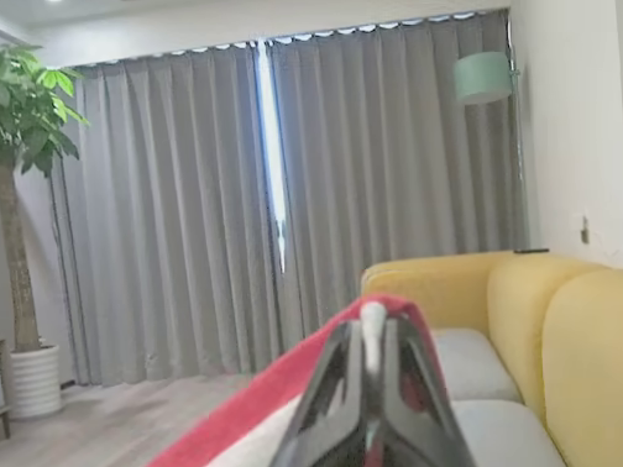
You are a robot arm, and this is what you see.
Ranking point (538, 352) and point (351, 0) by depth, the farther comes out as point (351, 0).
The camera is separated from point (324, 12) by three hundred sixty-three centimetres.
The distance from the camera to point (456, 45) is three hundred fifty-three centimetres.
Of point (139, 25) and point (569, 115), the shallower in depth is point (569, 115).
